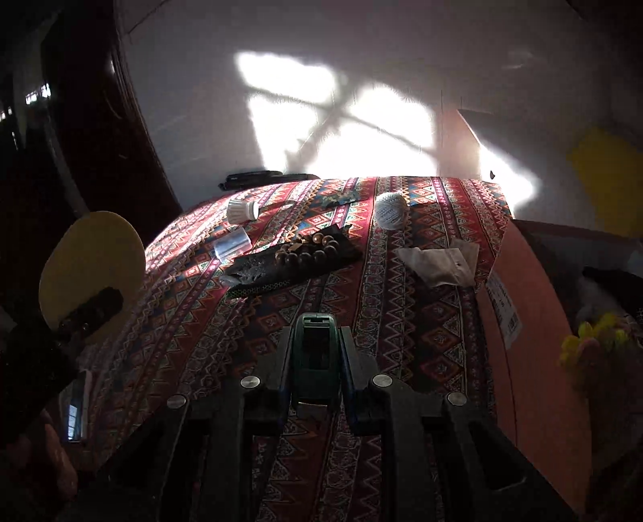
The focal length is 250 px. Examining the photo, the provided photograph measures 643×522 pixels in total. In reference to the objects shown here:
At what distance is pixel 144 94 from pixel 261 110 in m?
0.54

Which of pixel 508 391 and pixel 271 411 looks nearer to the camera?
pixel 271 411

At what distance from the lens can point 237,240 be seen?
1.534 ft

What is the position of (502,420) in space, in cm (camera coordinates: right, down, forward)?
(19.3, 15.4, 16.6)

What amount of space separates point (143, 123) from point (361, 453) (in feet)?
3.89

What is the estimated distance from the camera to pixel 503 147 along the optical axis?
15.40 inches

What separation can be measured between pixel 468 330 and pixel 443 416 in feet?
0.81

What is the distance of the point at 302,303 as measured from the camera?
0.34 meters

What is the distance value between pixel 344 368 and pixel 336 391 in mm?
11

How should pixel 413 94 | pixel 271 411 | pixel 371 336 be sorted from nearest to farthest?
pixel 271 411 < pixel 371 336 < pixel 413 94

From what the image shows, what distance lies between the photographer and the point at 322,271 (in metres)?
0.38

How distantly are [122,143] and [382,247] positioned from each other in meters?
1.60

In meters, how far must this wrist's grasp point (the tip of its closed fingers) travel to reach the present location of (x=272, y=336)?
0.20

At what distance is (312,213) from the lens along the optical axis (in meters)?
0.52

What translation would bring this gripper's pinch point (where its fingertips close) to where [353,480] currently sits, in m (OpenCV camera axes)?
(0.033, 0.154, 0.035)

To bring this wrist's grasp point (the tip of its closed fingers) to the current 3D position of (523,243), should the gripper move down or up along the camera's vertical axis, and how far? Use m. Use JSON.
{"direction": "up", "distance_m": 0.064}

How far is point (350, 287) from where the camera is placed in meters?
0.35

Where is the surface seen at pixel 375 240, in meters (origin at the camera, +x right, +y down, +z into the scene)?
(0.102, -0.054, 0.417)

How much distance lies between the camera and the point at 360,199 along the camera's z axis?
1.740ft

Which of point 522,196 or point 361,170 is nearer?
point 522,196

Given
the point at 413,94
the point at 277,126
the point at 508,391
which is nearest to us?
the point at 508,391

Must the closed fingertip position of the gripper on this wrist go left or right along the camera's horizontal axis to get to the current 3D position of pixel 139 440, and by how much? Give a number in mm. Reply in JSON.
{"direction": "left", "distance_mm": 53}

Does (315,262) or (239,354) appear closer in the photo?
(239,354)

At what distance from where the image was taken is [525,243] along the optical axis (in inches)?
6.75

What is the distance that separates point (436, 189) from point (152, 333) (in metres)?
0.67

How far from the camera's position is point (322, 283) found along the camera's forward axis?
0.37m

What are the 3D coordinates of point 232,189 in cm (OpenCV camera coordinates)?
(-29.6, -29.2, 80.5)
